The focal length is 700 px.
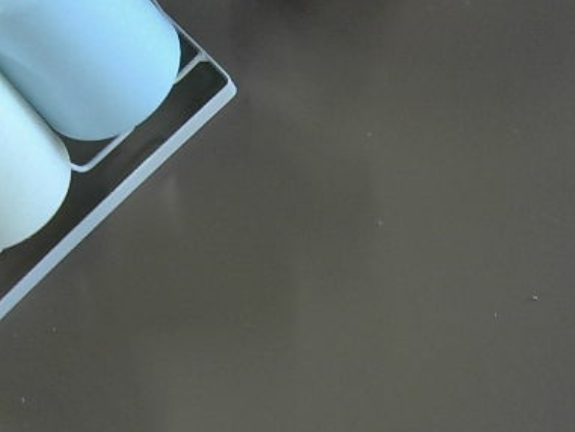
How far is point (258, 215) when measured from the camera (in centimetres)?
39.8

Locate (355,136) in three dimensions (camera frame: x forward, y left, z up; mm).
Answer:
(398, -38, 45)

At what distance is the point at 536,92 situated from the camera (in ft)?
1.266

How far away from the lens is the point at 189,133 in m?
0.414

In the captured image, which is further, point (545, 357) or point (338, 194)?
point (338, 194)

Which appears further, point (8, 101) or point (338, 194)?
point (338, 194)

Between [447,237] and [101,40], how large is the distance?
200 millimetres

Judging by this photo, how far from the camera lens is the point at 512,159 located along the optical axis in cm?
38.0

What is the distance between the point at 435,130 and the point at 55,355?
24.9 centimetres

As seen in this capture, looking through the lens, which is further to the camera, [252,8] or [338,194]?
[252,8]

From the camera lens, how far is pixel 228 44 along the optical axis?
0.424m

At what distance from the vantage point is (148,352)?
39.1cm

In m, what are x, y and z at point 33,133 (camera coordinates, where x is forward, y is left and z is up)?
(0.308, 0.109, 0.035)

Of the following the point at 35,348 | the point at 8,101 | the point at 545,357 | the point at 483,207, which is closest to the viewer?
the point at 8,101

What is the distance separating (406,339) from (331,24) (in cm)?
18.6

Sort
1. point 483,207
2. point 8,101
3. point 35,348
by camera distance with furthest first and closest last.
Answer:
point 35,348 → point 483,207 → point 8,101

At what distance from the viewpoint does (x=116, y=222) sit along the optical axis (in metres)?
0.411

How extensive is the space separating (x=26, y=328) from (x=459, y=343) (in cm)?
24.4

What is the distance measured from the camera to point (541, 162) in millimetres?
377

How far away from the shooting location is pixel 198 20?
43.1 centimetres

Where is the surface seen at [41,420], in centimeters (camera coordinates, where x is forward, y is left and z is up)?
(39.3, 13.8, -11.5)

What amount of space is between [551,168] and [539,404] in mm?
125

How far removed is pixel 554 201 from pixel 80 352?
27.4 centimetres
